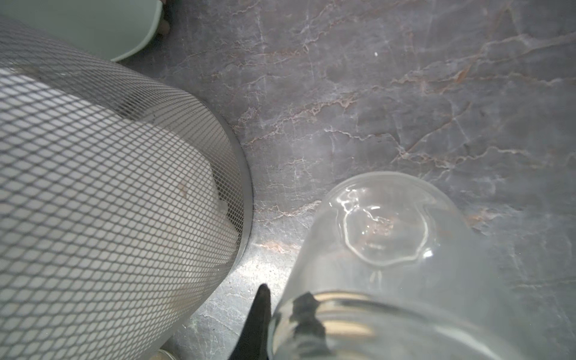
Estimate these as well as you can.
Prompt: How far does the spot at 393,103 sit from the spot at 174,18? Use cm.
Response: 22.6 cm

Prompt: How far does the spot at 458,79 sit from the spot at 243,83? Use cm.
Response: 15.9 cm

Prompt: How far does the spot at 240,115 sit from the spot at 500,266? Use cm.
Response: 21.8 cm

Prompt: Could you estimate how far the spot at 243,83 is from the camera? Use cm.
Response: 18.5 cm

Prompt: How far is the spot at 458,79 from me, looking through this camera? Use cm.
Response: 12.6 cm

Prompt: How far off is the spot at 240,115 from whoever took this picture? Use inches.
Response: 7.5 in

